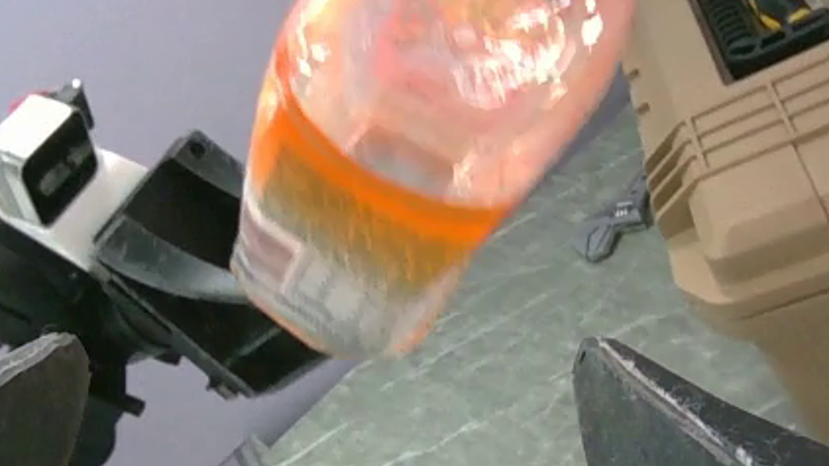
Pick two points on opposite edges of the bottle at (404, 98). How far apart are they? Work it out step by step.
Real size ≈ 6.7 cm
Edge pixels: (290, 12), (527, 191)
Apparent size = sqrt((527 - 290)^2 + (191 - 12)^2) = 297 px
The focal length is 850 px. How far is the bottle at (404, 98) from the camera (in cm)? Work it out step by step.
Distance from the camera = focal length * real size / apparent size = 850 * 6.7 / 297 = 19.2 cm
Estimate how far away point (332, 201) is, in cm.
20.3
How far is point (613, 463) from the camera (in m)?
0.126
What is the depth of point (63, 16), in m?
0.716
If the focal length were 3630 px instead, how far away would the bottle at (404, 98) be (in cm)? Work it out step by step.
Distance from the camera = focal length * real size / apparent size = 3630 * 6.7 / 297 = 81.9 cm
